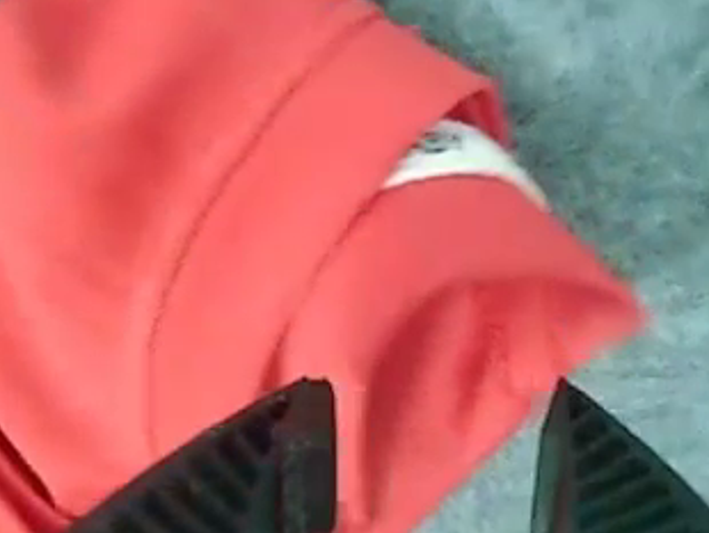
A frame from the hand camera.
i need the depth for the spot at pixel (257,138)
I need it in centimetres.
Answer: 14.6 centimetres.
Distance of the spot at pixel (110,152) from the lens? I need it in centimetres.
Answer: 14.7 centimetres.
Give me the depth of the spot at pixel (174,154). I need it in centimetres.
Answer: 14.8 centimetres.
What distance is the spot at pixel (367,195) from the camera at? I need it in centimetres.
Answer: 14.3 centimetres.
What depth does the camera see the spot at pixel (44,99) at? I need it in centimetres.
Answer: 14.3 centimetres.
